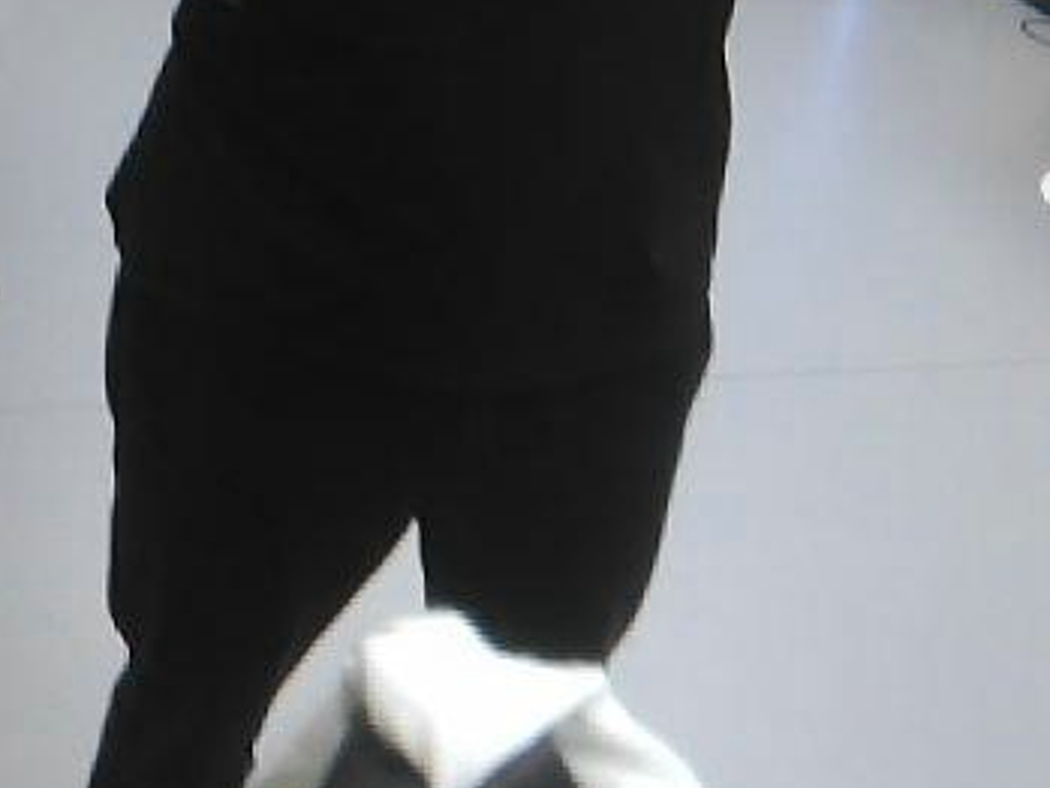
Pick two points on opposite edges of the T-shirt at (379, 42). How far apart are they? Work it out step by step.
Physical size: about 33.3 cm
Edges: (174, 13), (728, 93)
Size in pixels = sqrt((728 - 174)^2 + (93 - 13)^2) = 560 px
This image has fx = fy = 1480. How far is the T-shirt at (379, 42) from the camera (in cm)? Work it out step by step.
Distance = focal length * physical size / size in pixels = 1480 * 33.3 / 560 = 88.0 cm
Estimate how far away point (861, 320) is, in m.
2.845
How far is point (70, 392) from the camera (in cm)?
251.5
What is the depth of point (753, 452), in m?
2.428
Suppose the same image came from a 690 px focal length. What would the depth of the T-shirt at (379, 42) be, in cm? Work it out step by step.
Distance = focal length * physical size / size in pixels = 690 * 33.3 / 560 = 41.0 cm
